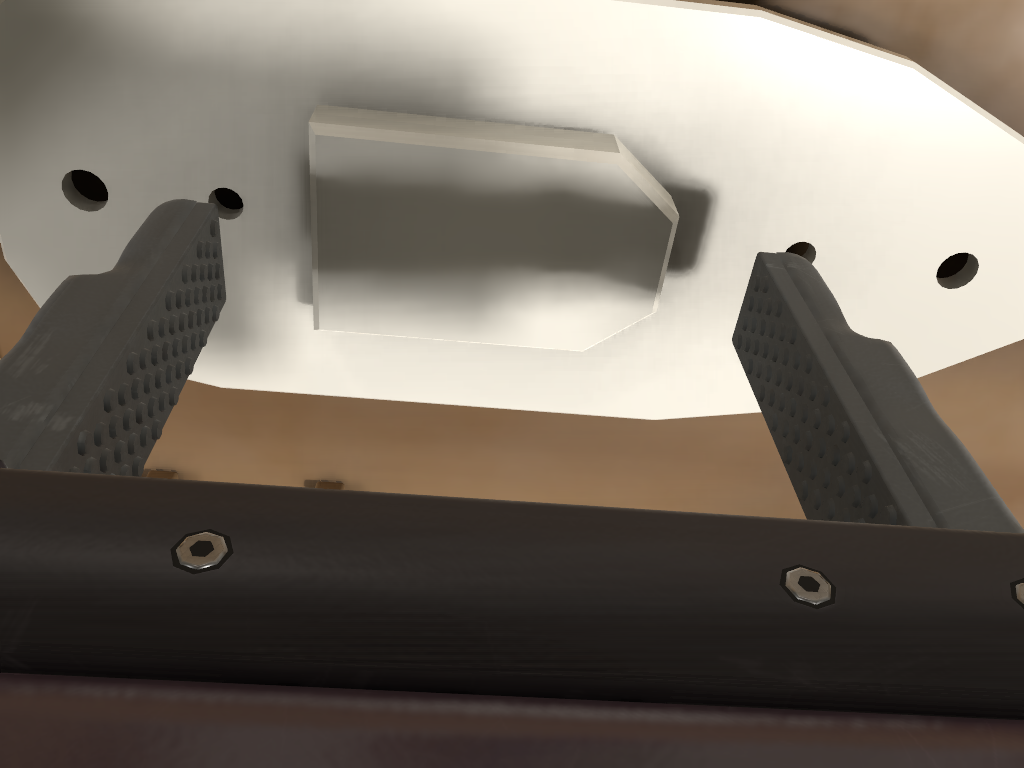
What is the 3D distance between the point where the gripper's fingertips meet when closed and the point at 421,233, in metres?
0.02

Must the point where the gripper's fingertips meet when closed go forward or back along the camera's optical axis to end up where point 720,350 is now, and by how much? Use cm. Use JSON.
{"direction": "forward", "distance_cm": 4.0}

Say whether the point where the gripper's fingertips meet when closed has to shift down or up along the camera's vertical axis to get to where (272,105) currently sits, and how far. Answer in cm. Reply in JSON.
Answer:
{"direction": "up", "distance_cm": 3.3}

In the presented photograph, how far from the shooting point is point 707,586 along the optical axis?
0.07m

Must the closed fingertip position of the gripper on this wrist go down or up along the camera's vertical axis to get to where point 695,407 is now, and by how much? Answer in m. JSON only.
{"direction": "down", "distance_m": 0.026}

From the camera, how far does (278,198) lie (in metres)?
0.18

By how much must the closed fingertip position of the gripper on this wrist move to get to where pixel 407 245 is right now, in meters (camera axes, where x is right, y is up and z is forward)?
(-0.016, 0.007, 0.010)

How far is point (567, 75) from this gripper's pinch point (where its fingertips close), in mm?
41

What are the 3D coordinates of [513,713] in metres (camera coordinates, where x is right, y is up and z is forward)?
(0.000, -0.023, 0.061)

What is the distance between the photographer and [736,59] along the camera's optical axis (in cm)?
16.5

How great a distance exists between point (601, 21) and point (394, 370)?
3.50 inches

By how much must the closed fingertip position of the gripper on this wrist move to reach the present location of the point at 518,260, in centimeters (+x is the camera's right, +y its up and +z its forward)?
(0.6, 0.4, 1.2)

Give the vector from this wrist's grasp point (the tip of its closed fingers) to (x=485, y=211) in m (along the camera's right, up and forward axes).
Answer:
(-0.001, 0.013, 0.006)

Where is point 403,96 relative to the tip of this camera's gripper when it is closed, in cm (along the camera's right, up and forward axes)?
(-1.7, 3.5, 0.5)

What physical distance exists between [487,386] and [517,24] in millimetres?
82

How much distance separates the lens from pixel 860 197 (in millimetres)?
181

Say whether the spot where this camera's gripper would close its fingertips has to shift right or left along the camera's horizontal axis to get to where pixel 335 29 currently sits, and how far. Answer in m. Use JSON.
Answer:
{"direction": "left", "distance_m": 0.028}

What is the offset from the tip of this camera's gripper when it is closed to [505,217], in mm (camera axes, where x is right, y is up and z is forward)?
(3, 12, 7)

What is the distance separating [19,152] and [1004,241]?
0.671ft

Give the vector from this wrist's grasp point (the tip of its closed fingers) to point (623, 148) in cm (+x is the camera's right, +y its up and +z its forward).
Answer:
(2.6, 2.6, 0.8)
